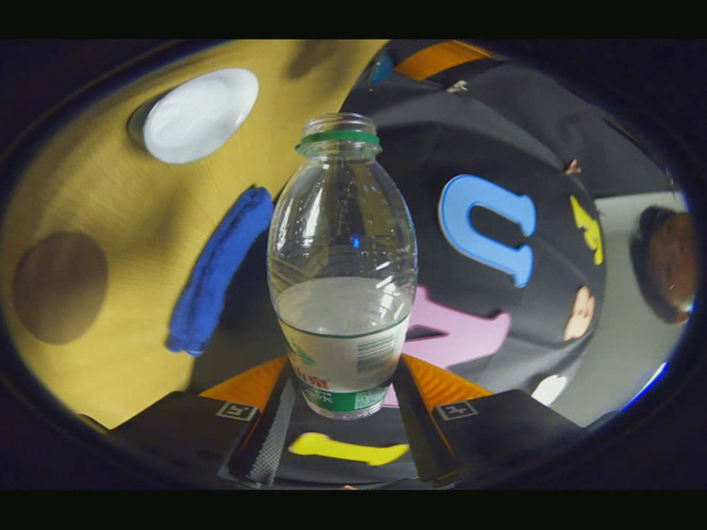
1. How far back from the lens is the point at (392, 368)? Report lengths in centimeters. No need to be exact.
Approximately 11 centimeters.
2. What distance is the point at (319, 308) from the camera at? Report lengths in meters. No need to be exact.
Maybe 0.08 meters.
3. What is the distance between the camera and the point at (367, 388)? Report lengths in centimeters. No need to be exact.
Somewhere near 10 centimeters.
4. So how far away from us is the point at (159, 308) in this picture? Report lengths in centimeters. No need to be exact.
Its depth is about 21 centimeters.
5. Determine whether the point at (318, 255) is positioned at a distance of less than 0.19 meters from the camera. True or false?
true
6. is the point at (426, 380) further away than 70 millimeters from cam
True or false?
true
